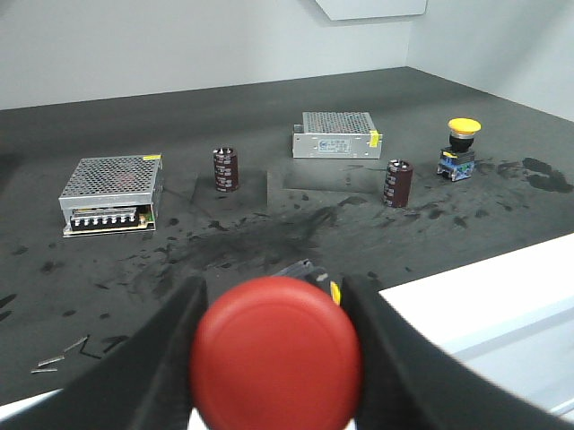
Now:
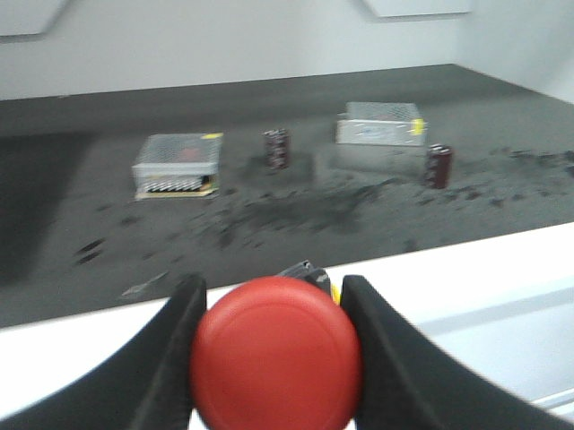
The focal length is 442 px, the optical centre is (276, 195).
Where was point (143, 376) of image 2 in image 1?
on the gripper
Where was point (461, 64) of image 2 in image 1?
[415, 67]
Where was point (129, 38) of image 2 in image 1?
[59, 47]
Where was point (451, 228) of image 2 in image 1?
[415, 255]
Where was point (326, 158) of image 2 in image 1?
[279, 176]
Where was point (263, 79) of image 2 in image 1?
[211, 87]
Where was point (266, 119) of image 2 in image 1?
[215, 133]
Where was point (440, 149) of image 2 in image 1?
[401, 164]
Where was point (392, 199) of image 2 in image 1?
[351, 222]
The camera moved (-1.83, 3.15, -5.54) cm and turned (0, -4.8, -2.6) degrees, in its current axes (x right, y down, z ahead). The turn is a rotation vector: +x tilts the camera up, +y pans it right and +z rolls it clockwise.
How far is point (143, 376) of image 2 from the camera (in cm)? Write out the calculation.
Same point in image 1: it moves with the camera, so can't triangulate
Estimated depth ≈ 7.2 cm
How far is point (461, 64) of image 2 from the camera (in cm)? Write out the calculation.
Same point in image 1: (415, 67)
Lens distortion: small
Corrected for the turn = (415, 67) rotated by (0, 4.8, 2.6) degrees = (463, 70)
Shift in y = 70 - 64 = 6 px, too small to triangulate
Estimated depth ≈ 117.3 cm
